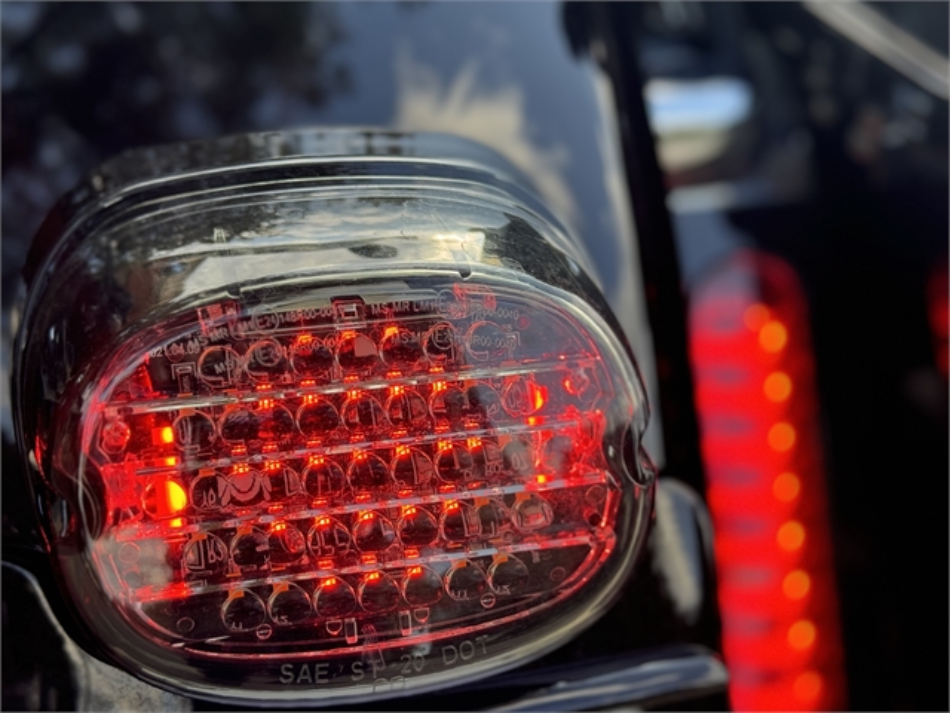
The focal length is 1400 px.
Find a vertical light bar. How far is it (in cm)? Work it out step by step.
Pixel: (766, 487)
Edges: (744, 251), (788, 706)
Apparent span = √((788 − 744)² + (706 − 251)²) = 457 px
Real span ≈ 13.1 cm
Depth = focal length × real span ÷ apparent span = 1400 × 13.1 ÷ 457 = 40.1 cm
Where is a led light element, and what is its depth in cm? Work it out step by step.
Pixel: (330, 424)
Edges: (23, 361), (650, 490)
Apparent span = √((650 − 23)² + (490 − 361)²) = 640 px
Real span ≈ 14.8 cm
Depth = focal length × real span ÷ apparent span = 1400 × 14.8 ÷ 640 = 32.4 cm
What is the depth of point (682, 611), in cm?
37.5
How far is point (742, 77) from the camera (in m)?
0.412
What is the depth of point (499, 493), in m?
0.328
